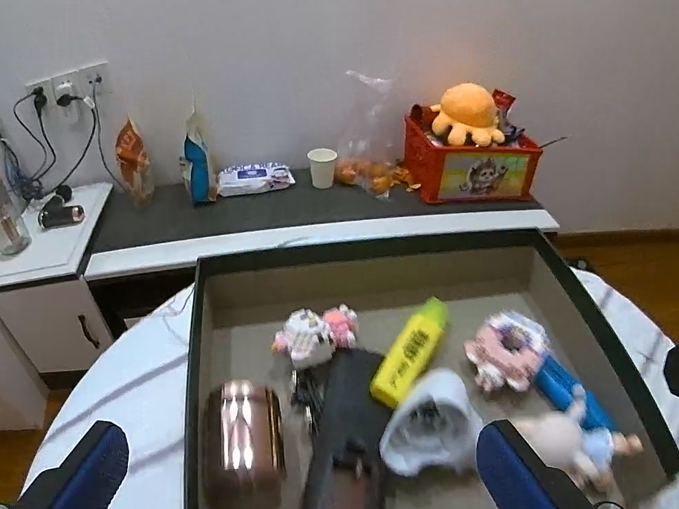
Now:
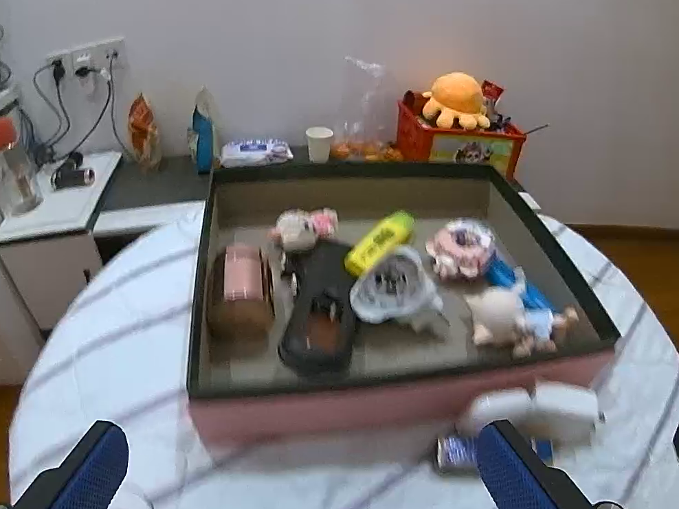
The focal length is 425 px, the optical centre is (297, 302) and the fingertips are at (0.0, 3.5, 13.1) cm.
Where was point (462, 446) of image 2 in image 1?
out of view
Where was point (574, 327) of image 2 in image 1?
[638, 459]
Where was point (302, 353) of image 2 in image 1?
out of view
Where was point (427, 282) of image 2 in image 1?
[472, 420]
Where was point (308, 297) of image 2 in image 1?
[328, 449]
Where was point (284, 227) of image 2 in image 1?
[293, 341]
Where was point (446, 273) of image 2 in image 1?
[490, 385]
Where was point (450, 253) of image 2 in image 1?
[496, 361]
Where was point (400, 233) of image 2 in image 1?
[434, 335]
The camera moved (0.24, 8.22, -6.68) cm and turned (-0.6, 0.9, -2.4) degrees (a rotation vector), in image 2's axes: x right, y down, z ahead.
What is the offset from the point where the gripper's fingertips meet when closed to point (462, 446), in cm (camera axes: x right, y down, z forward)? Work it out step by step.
In image 1: out of view, so can't triangulate
Depth ≈ 23.1 cm
Right of the camera ≈ 9.9 cm
Down from the camera ≈ 8.6 cm
Offset = (right, down, depth) - fingertips = (9.9, 8.6, 23.1) - (0.0, 3.5, 13.1) = (9.9, 5.1, 10.0) cm
Between the fingers? no
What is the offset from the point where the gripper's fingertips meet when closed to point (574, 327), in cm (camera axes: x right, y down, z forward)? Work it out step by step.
In image 1: (638, 459)
Lens distortion: too large to triangulate
Depth ≈ 27.3 cm
Right of the camera ≈ 21.1 cm
Down from the camera ≈ 1.9 cm
Offset = (right, down, depth) - fingertips = (21.1, 1.9, 27.3) - (0.0, 3.5, 13.1) = (21.1, -1.6, 14.2) cm
Between the fingers? no
